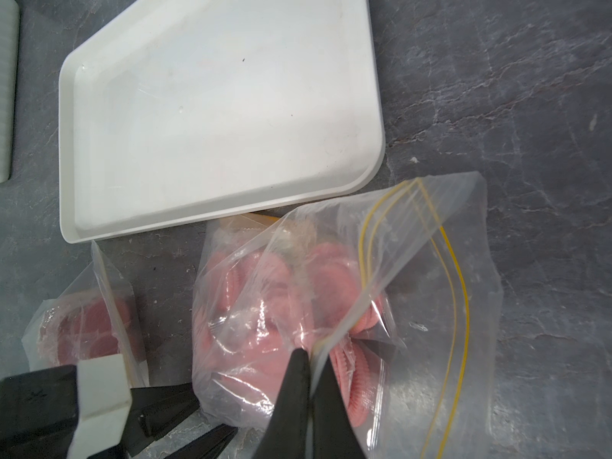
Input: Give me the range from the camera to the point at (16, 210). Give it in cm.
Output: 43.8 cm, roughly.
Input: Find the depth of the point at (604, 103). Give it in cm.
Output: 13.1 cm from the camera.
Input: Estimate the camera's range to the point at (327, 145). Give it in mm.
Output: 191 mm.
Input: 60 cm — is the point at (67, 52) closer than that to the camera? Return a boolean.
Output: True
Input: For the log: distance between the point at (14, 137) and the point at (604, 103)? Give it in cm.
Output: I get 75.6 cm.
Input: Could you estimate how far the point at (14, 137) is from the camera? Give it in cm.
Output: 45.4 cm, roughly.
